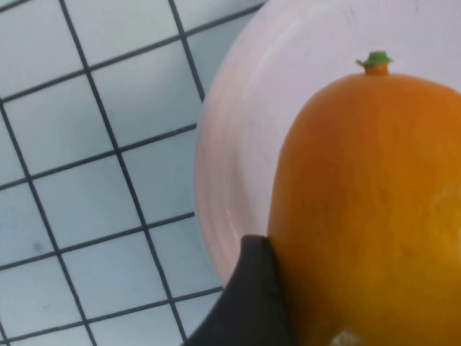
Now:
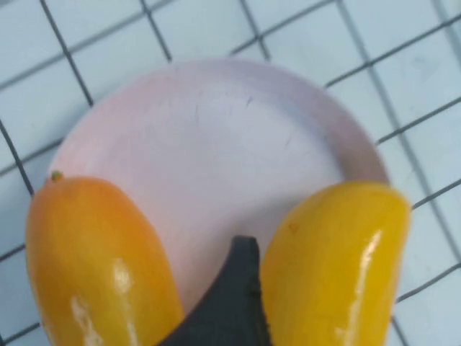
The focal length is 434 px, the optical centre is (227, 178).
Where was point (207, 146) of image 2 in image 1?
[418, 49]
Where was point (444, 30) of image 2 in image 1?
out of view
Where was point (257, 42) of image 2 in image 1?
out of view
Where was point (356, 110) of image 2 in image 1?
out of view
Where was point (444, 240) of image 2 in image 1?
out of view
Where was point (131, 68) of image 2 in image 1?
out of view
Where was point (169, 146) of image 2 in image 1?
[367, 42]
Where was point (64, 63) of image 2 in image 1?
out of view
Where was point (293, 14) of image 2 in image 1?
out of view
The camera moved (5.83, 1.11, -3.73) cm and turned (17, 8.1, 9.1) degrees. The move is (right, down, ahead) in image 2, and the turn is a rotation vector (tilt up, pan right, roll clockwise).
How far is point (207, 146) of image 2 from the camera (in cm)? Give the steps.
Same point in image 1: (418, 49)
Lens distortion: small
With the camera's turn undone = (418, 49) rotated by (-17, -8.1, -9.1) degrees = (331, 163)
Shift in x = 331 - 207 = 124 px
Pixels from centre = 331 - 227 = 104 px
Depth = (focal length * move right - pixels from centre * move ahead) / shift = (434 * 5.83 - 104 * (-3.73)) / 124 = (2530.22 - (-387.92)) / 124 = 2918.14 / 124 = 23.5 cm
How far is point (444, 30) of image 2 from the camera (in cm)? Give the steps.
Same point in image 1: out of view, so can't triangulate
Depth by eye ≈ 23.8 cm
